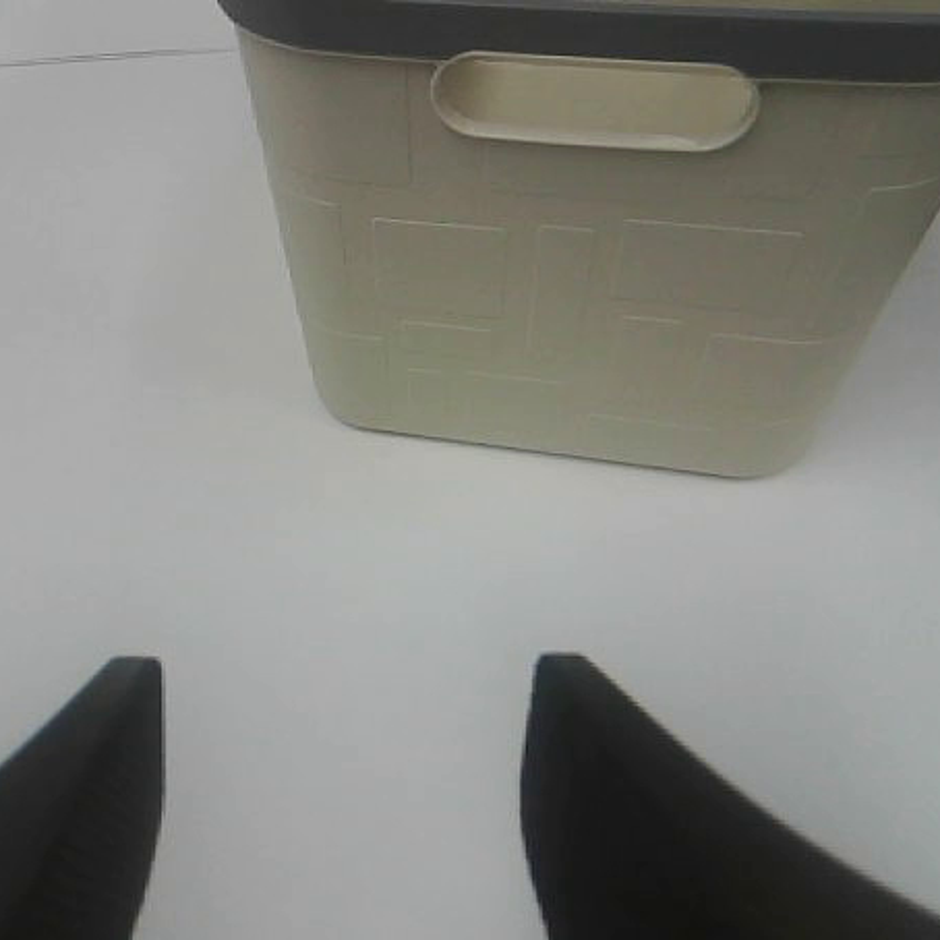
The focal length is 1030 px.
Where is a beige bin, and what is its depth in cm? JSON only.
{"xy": [601, 249], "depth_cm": 35.2}
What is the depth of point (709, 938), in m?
0.07
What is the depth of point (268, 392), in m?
0.50
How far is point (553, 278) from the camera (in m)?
0.37
